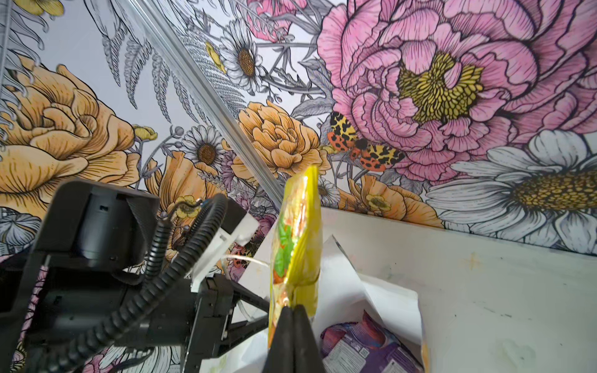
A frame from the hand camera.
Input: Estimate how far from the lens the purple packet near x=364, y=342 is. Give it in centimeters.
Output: 33.3 cm
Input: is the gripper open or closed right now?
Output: closed, holding a packet
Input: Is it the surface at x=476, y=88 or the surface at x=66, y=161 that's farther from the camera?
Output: the surface at x=66, y=161
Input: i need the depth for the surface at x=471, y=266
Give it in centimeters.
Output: 39.1 cm
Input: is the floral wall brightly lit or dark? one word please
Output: bright
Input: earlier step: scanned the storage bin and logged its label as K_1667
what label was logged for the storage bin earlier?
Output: it was K_1667
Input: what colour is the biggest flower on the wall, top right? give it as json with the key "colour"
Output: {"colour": "pink"}
